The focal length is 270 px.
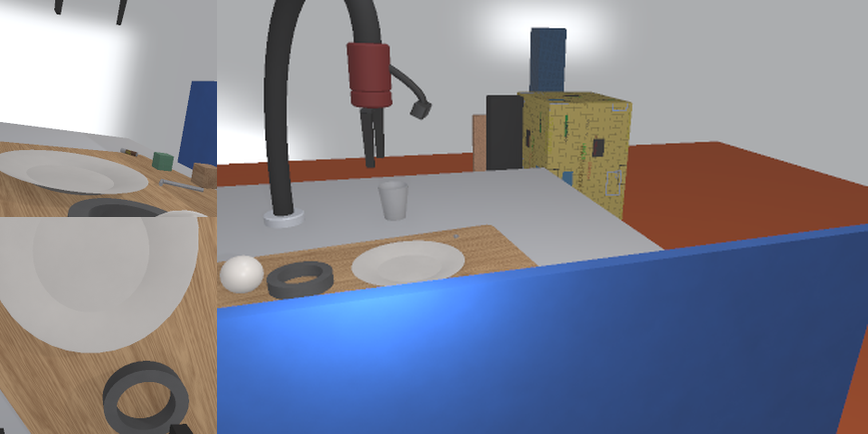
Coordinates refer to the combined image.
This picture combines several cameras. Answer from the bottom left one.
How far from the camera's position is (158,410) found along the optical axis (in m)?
0.37

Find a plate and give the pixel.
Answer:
[91, 238]

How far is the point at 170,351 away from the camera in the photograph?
342 mm

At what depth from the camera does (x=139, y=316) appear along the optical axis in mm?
310

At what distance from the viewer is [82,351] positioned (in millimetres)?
313

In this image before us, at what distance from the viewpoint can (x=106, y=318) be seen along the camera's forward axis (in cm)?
31.2
